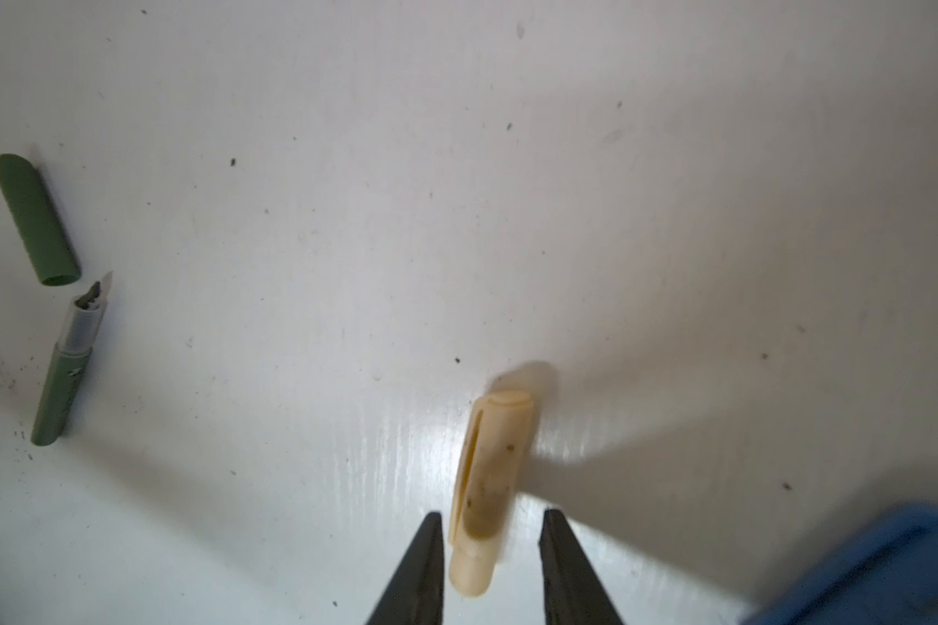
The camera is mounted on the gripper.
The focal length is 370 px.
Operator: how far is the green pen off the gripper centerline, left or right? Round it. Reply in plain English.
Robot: 0.20 metres left, roughly.
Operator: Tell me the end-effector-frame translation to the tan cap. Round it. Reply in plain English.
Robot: The fingertips need to go 0.00 metres right, 0.01 metres up and 0.01 metres forward.
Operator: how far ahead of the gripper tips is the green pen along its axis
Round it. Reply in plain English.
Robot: Approx. 0.09 metres.
